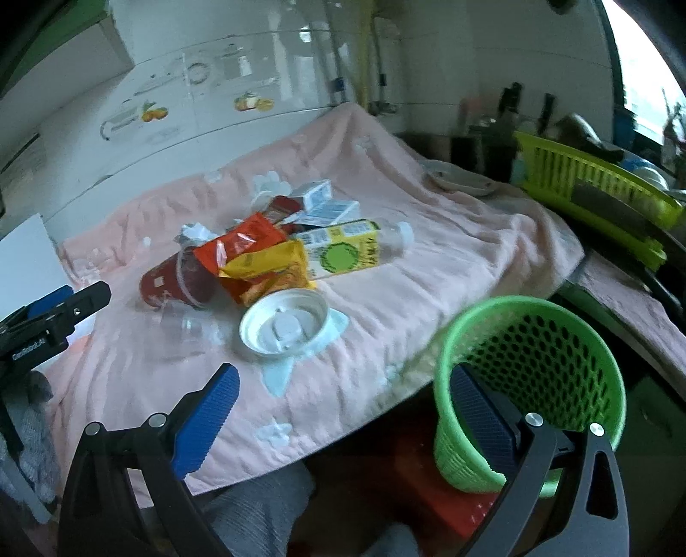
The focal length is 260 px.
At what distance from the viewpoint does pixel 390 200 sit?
0.53 meters

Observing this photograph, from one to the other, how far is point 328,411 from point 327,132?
2.041ft

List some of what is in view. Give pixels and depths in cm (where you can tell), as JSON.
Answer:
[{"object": "yellow-green bottle", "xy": [347, 252], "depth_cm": 32.6}, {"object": "white lid", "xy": [285, 325], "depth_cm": 27.5}, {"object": "green mesh basket", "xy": [536, 373]}, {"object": "white plate", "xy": [459, 181]}, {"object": "yellow-green dish rack", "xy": [550, 192], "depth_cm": 40.8}]

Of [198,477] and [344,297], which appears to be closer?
[198,477]

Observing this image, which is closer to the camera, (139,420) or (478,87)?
(139,420)

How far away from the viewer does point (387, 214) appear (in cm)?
47.6

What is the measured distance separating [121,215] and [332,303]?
53.8 cm

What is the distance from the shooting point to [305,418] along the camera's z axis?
233 mm

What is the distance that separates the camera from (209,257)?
0.28 meters

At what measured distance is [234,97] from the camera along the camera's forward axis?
0.46 meters

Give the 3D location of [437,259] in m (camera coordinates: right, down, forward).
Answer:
(0.132, -0.044, 0.346)

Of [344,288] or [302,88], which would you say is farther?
[302,88]

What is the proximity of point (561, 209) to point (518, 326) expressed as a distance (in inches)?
12.60

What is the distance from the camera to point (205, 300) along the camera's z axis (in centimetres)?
31.3

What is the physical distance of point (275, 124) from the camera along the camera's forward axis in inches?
21.82

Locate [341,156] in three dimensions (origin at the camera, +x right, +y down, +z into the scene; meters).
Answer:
(-0.002, -0.331, 0.587)

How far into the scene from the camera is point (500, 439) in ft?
0.21

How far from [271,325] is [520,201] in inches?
21.08
